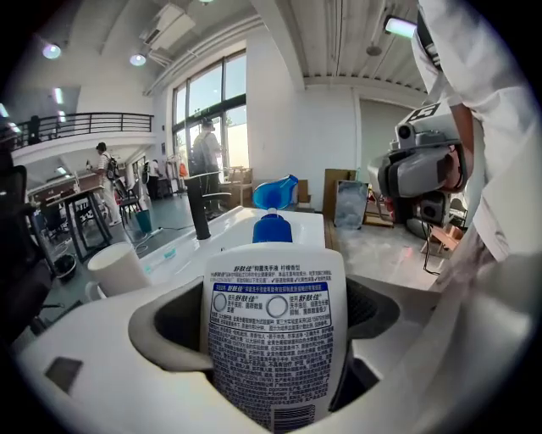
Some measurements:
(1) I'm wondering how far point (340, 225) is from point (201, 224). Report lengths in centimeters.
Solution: 226.7cm
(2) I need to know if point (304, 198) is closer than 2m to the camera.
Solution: nope
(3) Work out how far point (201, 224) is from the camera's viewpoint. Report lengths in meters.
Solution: 0.354m
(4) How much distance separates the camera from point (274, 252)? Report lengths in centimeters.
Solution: 7.7cm
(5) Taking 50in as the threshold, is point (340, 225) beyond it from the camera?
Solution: yep
